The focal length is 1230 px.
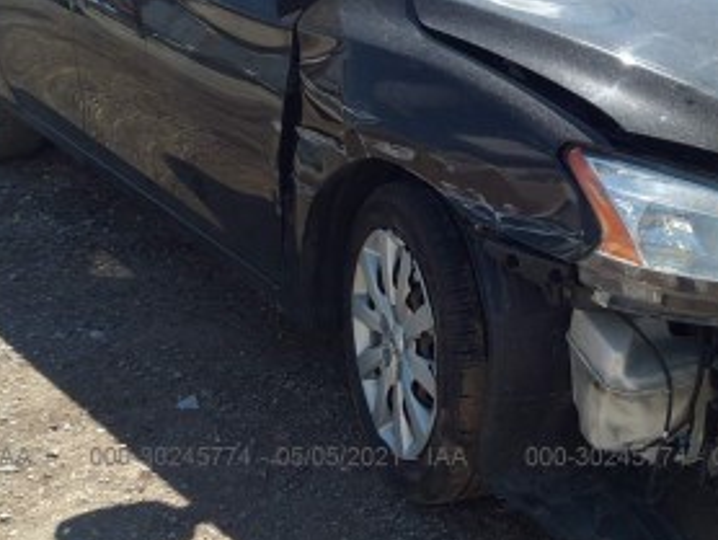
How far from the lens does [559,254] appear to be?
7.53 feet

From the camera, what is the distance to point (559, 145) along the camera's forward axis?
2305mm

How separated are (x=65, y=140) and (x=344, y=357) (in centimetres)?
170

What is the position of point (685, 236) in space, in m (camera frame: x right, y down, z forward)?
(0.60, -0.06, 2.21)

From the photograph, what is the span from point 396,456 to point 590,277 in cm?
84

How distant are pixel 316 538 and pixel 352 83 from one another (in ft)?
3.36

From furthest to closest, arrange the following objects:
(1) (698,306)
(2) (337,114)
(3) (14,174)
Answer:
(3) (14,174) → (2) (337,114) → (1) (698,306)

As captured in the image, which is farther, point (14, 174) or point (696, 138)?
point (14, 174)

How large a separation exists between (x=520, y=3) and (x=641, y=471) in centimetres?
103

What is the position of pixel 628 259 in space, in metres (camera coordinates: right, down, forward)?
(0.49, -0.02, 2.21)

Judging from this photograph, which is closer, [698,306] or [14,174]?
[698,306]

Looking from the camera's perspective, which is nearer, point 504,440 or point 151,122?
point 504,440

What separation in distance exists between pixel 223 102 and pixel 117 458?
3.07 ft

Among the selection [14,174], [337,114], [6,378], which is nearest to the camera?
[337,114]

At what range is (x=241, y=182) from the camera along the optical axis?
3271 millimetres

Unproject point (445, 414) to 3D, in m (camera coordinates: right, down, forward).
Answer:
(0.18, 0.30, 2.62)

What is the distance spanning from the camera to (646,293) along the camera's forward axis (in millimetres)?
2206

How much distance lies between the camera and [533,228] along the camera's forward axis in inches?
92.3

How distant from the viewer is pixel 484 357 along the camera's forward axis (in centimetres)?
252

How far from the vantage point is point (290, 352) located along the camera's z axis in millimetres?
3688

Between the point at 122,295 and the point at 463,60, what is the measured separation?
190 cm

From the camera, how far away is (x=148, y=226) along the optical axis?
4613mm

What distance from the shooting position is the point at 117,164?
399 cm
